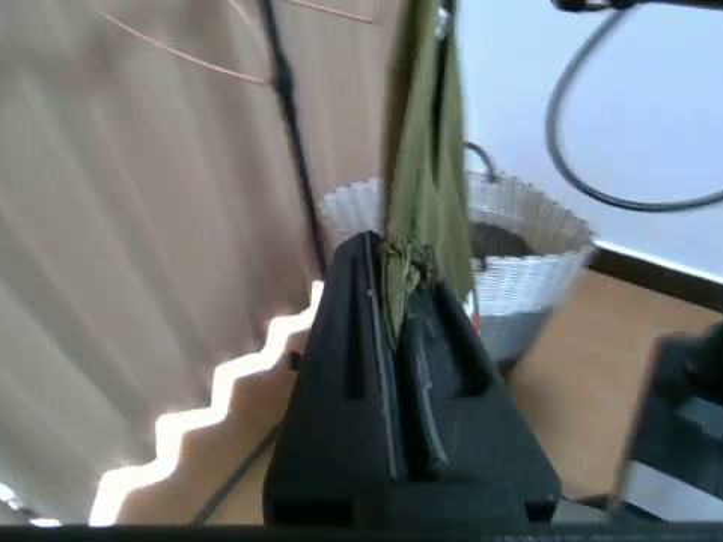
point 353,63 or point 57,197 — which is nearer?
point 57,197

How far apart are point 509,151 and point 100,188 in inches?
43.69

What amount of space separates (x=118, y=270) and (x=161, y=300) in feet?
0.439

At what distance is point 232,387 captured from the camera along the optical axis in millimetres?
1293

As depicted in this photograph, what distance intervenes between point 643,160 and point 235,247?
3.411 feet

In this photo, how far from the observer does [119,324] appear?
960 millimetres

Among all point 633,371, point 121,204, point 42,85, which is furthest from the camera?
point 633,371

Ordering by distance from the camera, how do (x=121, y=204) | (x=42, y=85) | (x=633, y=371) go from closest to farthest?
(x=42, y=85), (x=121, y=204), (x=633, y=371)

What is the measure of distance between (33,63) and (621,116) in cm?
124.6

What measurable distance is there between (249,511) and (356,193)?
0.745m

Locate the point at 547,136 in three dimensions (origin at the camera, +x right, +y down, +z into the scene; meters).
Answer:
(0.510, -0.371, 1.372)

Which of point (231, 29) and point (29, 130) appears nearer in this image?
point (29, 130)

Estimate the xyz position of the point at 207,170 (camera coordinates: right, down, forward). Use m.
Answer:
(-0.313, -0.203, 0.988)

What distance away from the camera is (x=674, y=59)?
1.112m

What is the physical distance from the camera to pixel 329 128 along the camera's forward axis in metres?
1.254

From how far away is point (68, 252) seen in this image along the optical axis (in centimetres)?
82.7

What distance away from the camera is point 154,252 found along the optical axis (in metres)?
0.964

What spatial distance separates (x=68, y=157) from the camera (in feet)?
2.493

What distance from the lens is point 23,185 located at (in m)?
0.732

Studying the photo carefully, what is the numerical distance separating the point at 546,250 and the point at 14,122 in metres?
1.035

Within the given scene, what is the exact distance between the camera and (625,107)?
1221 millimetres

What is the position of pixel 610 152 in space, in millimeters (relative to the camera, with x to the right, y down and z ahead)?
(648, -308, 1302)
